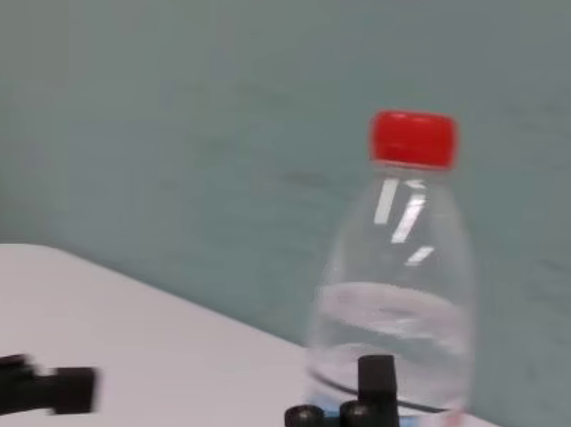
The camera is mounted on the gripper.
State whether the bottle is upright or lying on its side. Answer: The bottle is upright.
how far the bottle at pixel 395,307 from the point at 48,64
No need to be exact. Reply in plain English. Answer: Just about 30 in.
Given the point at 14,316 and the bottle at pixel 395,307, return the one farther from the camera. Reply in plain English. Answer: It would be the point at 14,316.
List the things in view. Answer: A clear bottle with a red cap, a white surface, a grey-green background and black gripper parts are in view.
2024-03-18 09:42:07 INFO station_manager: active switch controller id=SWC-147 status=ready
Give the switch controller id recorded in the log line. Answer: SWC-147
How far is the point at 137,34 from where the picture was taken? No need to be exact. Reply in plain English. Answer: The point at 137,34 sits about 34 in away.
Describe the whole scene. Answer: A clear plastic bottle with a red cap stands on the right, partly filled with clear liquid. Behind it are a white surface and a plain grey-green background. Black gripper parts show along the bottom of the view.
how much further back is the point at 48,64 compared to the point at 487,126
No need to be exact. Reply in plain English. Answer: by 15 in
